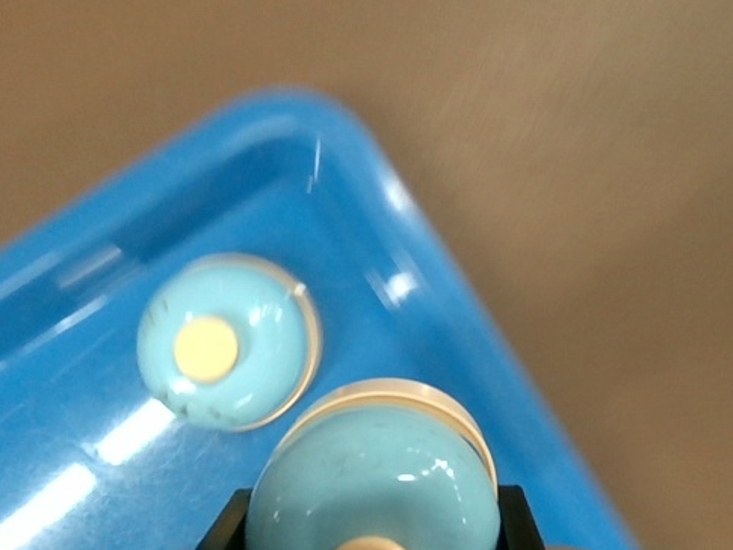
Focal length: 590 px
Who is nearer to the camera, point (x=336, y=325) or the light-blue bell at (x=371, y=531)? light-blue bell at (x=371, y=531)
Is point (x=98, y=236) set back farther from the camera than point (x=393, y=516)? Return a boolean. True
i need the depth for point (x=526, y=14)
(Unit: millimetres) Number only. 233
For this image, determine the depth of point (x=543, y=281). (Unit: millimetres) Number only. 229
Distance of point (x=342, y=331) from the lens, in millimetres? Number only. 231
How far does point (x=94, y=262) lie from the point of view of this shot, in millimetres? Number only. 217
